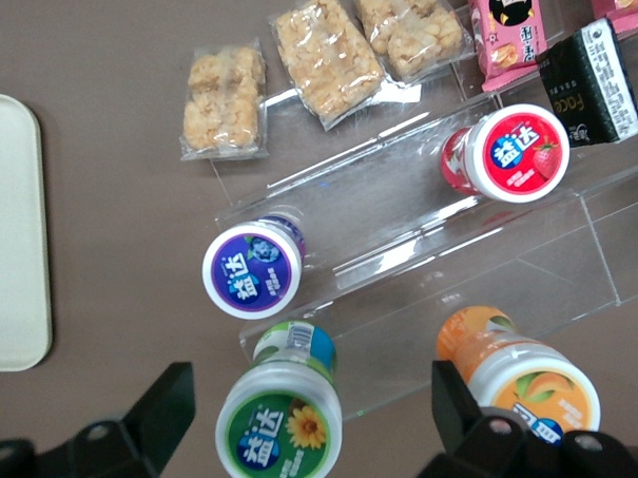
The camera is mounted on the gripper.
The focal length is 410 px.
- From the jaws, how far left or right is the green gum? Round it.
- left: 0.02 m
